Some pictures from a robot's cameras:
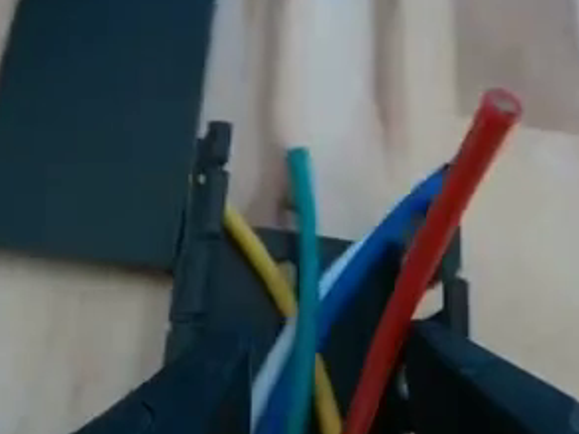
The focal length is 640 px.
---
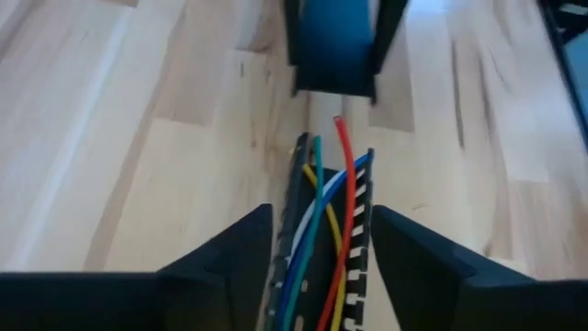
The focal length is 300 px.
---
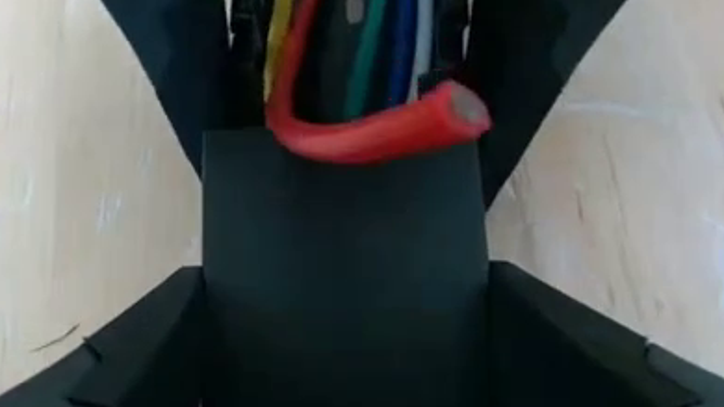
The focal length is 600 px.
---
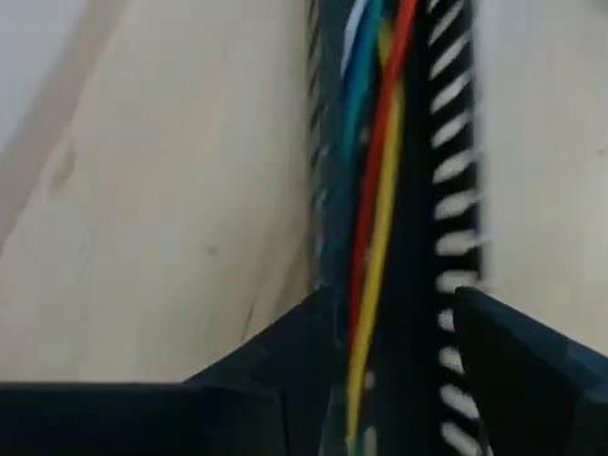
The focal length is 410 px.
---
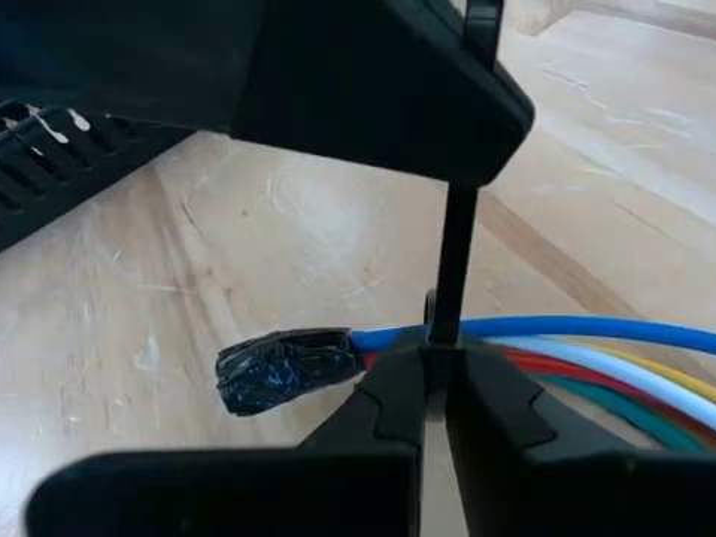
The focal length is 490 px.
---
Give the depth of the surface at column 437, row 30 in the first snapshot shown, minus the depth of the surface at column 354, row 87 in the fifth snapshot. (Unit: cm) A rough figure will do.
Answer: 12 cm
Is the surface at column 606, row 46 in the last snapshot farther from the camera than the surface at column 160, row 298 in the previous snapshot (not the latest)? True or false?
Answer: true
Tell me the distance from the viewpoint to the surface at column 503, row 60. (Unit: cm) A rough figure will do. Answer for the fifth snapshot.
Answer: 21 cm
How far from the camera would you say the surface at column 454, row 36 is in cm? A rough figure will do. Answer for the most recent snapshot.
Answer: 7 cm
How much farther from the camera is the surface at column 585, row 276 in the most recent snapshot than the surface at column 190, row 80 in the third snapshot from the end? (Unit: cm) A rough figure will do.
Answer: 3 cm
